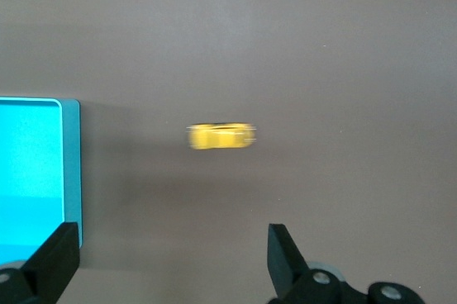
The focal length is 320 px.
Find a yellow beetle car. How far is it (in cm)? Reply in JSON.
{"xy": [235, 135], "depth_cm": 60.4}
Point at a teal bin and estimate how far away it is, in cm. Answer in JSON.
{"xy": [4, 154], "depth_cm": 63.0}
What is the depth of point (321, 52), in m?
0.596
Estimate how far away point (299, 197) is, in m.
0.630
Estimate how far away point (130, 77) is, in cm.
60.8
